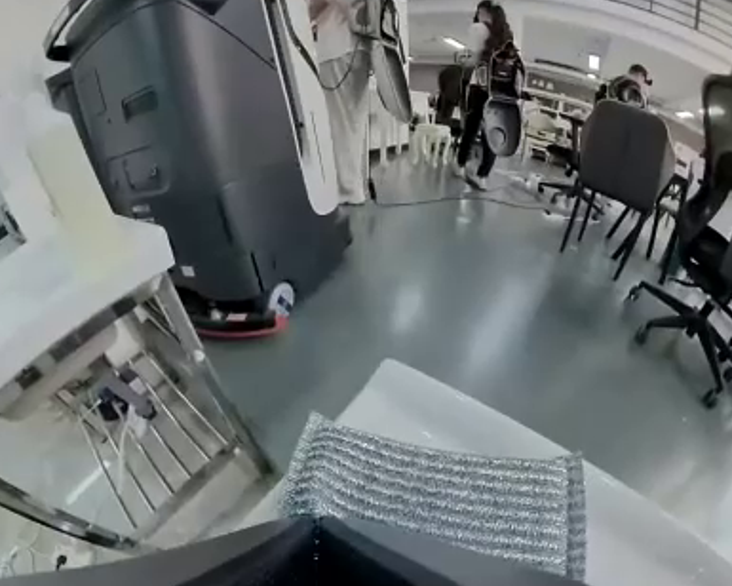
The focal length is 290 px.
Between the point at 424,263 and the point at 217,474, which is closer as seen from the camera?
the point at 217,474

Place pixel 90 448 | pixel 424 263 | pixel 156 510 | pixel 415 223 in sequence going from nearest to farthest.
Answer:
1. pixel 156 510
2. pixel 90 448
3. pixel 424 263
4. pixel 415 223

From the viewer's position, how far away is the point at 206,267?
76.3 cm

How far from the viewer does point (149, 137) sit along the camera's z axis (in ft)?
1.894

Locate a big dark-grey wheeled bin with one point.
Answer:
(196, 109)

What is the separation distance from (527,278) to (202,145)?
134.1 centimetres

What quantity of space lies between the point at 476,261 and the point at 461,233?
13.33 inches

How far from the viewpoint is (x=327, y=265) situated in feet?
3.802

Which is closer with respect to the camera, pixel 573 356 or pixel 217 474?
pixel 217 474

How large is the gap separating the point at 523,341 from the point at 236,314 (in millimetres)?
960

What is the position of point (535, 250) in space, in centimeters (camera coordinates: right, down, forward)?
(94.1, -27.2, 158.1)

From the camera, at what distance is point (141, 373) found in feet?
2.791

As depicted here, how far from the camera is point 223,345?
2.886ft

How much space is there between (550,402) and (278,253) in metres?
0.928

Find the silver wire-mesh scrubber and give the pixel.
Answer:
(443, 489)

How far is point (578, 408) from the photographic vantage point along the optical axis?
0.735 meters

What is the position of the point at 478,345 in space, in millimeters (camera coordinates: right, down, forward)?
(373, 159, 930)

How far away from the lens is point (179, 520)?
1.552ft

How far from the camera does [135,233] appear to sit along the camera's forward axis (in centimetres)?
34.9
